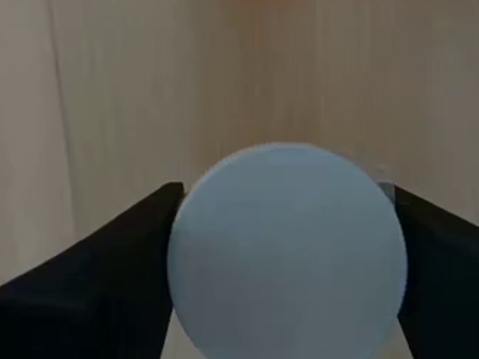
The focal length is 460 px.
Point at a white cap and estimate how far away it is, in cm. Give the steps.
Pixel: (288, 255)
Edges: (168, 263), (405, 263)
Size in the image = 405 - 168 = 237 px
Physical size ≈ 4.3 cm
Depth = focal length × physical size / size in the image = 460 × 4.3 / 237 = 8.3 cm
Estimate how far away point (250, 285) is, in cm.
8.5
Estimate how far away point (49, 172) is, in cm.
20.7
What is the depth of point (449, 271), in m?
0.07
